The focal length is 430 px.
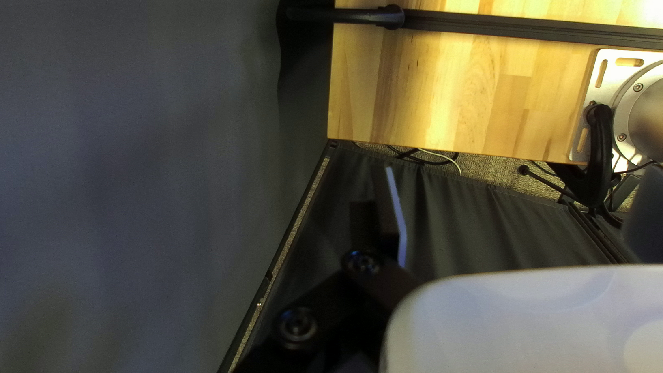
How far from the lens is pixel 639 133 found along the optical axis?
17.76 inches

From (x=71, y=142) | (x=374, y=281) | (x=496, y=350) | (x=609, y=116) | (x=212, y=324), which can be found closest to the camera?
(x=496, y=350)

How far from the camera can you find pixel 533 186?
1193 mm

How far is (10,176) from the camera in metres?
0.247

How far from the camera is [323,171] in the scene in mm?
1003

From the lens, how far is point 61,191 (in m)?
0.284

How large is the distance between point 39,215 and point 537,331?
0.967 ft

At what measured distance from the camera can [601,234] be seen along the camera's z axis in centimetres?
107.1

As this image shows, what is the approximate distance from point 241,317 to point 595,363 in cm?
63.3

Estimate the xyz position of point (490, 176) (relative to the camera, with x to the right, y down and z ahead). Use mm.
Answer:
(441, -27, 1188)

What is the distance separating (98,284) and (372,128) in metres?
0.332

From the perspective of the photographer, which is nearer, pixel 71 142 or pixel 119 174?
pixel 71 142

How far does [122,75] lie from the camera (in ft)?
1.055

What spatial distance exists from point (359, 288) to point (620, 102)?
487 mm

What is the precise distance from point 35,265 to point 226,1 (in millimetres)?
314

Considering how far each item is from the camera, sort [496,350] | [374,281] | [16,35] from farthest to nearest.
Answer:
[16,35] → [374,281] → [496,350]

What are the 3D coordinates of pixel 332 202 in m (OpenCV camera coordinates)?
(0.003, 0.034, 0.905)

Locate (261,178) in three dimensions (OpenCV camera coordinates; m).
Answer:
(-0.104, -0.011, 0.639)

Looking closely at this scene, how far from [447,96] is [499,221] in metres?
0.646

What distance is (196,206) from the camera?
1.517ft

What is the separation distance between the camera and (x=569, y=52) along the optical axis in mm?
459

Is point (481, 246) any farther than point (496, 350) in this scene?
Yes

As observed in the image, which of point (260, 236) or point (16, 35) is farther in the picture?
point (260, 236)
